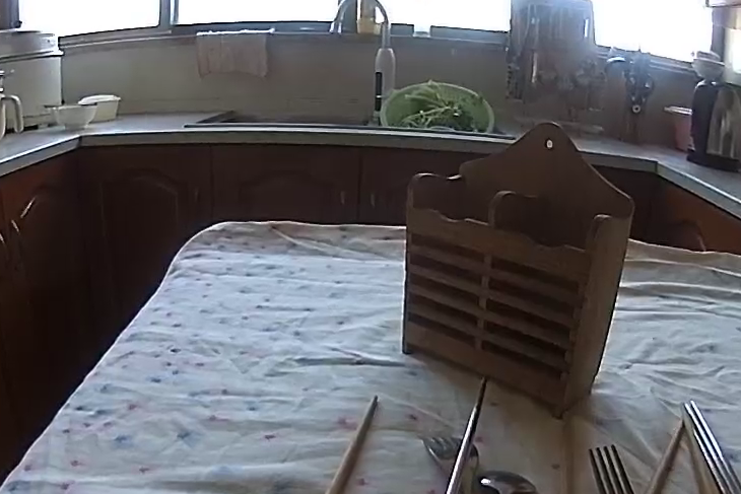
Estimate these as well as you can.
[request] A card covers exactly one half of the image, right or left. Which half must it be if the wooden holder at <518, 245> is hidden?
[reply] right
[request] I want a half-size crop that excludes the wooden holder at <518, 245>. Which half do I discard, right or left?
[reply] right
